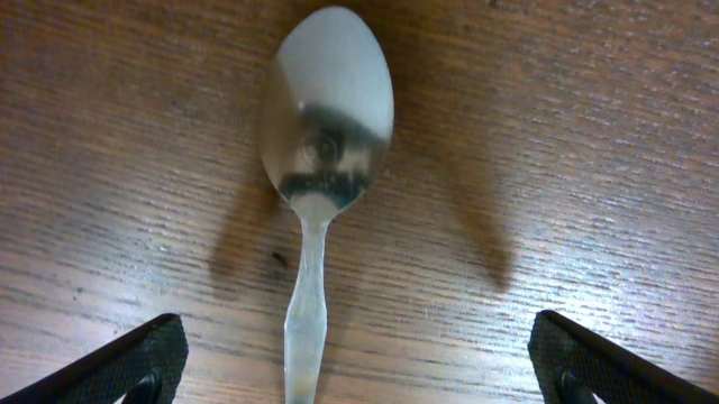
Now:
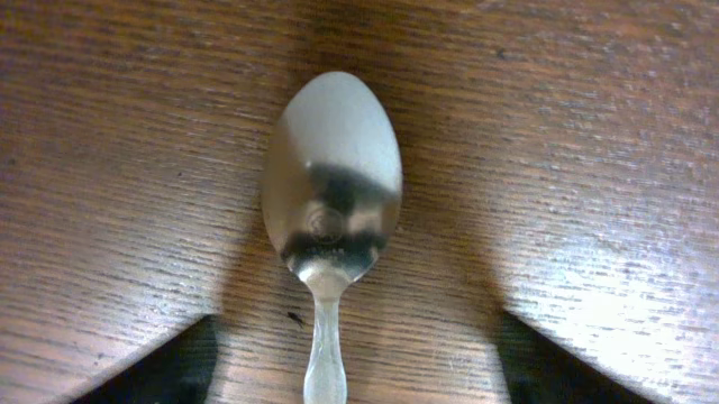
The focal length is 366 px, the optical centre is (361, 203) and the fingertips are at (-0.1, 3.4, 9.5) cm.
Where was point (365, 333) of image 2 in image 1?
[346, 277]
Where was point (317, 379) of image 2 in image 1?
[299, 313]
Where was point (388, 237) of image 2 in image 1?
[374, 176]
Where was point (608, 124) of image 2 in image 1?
[587, 81]
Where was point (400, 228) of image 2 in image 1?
[387, 171]
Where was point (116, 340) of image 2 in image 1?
[97, 274]
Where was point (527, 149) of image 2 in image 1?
[512, 100]
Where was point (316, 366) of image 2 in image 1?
[299, 298]
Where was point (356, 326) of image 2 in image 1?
[339, 270]
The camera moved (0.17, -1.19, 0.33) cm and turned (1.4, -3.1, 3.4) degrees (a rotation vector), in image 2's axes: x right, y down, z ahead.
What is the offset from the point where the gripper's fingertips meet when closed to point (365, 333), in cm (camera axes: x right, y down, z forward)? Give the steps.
In image 1: (346, 277)
Lens distortion: small
Without the rotation = (346, 277) rotated by (-1.4, 3.1, -3.4) degrees = (370, 286)
Disparity in y = 286 - 333 = -47 px
Pixels from centre = 286 - 203 = 83 px
Depth = (focal length * move down - pixels from centre * move ahead) / disparity = (366 * (-1.19) - 83 * 0.33) / (-47) = (-435.54 - 27.39) / (-47) = -462.93 / (-47) = 9.8 cm
Right of the camera = (x - centre x) * depth / focal length = (365 - 361) * 9.8 / 366 = 0.1 cm
Down from the camera = (y - centre y) * depth / focal length = (333 - 203) * 9.8 / 366 = 3.5 cm
Offset = (right, down, depth) - fingertips = (0.1, 3.5, 9.8) - (-0.1, 3.4, 9.5) = (0.2, 0.1, 0.3) cm
If I closed now, would that point be between the fingertips? yes
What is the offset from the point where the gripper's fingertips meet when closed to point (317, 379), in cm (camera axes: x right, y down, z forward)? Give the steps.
In image 1: (299, 313)
Lens distortion: small
Without the rotation = (299, 313) rotated by (-1.4, 3.1, -3.4) degrees = (326, 325)
Disparity in y = 325 - 379 = -54 px
Pixels from centre = 325 - 203 = 122 px
Depth = (focal length * move down - pixels from centre * move ahead) / disparity = (366 * (-1.19) - 122 * 0.33) / (-54) = (-435.54 - 40.26) / (-54) = -475.8 / (-54) = 8.8 cm
Right of the camera = (x - centre x) * depth / focal length = (317 - 361) * 8.8 / 366 = -1.1 cm
Down from the camera = (y - centre y) * depth / focal length = (379 - 203) * 8.8 / 366 = 4.2 cm
Offset = (right, down, depth) - fingertips = (-1.1, 4.2, 8.8) - (-0.1, 3.4, 9.5) = (-1.0, 0.8, -0.7) cm
If I closed now, would that point be between the fingertips? yes
